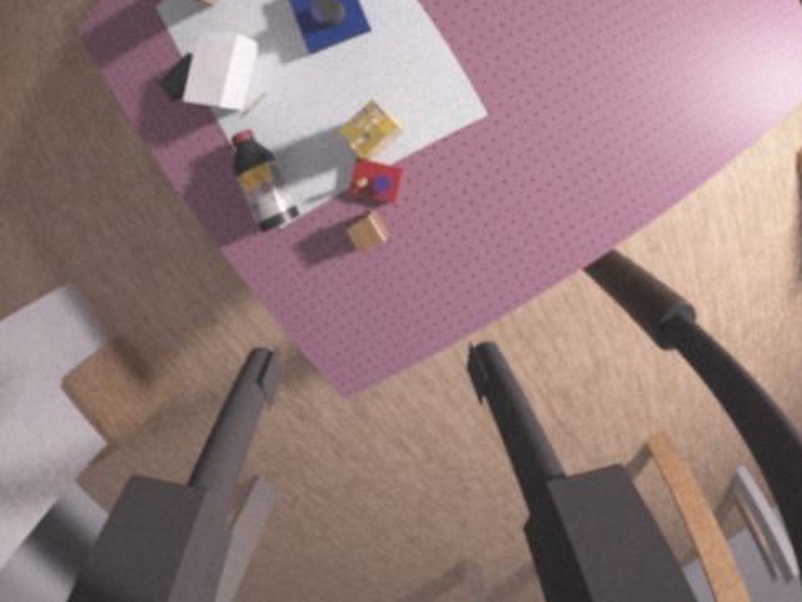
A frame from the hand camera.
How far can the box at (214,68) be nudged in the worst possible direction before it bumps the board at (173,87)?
0.5 inches
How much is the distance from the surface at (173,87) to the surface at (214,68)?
4.1 inches
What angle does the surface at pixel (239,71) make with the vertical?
0°
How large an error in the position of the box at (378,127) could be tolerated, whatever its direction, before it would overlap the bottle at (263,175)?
4.2 inches
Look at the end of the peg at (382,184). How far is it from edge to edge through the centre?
0.9 inches
